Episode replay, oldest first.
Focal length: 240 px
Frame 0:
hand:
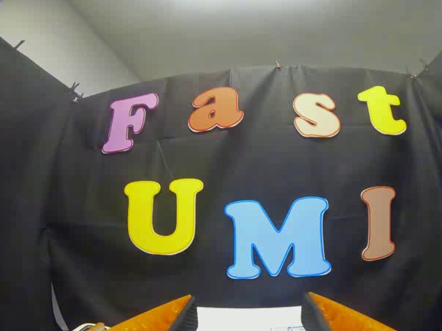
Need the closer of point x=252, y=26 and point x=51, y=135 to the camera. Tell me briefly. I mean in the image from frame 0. Depth-wise, of point x=252, y=26 and point x=51, y=135, the nearer is point x=51, y=135.
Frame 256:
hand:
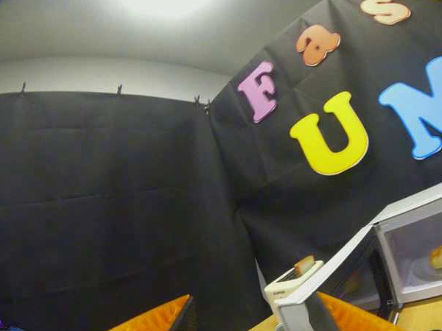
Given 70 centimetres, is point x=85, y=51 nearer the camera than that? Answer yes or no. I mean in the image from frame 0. No.
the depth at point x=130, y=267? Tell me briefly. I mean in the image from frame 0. Point x=130, y=267 sits 76.2 centimetres from the camera.
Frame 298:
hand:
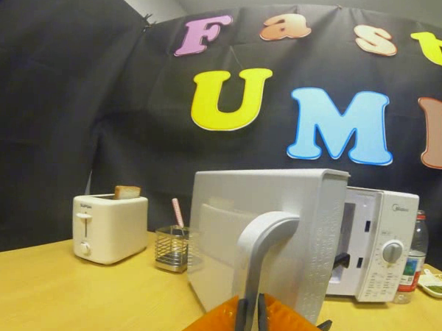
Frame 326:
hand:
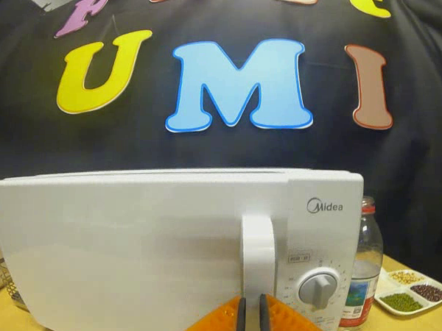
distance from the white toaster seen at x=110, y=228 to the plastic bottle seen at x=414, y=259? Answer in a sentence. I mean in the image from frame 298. The distance from the white toaster seen at x=110, y=228 to the plastic bottle seen at x=414, y=259 is 60.6 centimetres.
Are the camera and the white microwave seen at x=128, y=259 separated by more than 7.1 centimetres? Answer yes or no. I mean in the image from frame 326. Yes.
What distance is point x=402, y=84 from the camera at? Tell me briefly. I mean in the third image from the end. In camera coordinates, point x=402, y=84 has a depth of 59.7 centimetres.
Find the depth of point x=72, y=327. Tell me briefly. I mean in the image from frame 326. The z-distance from the camera to point x=72, y=327 is 16.2 centimetres.
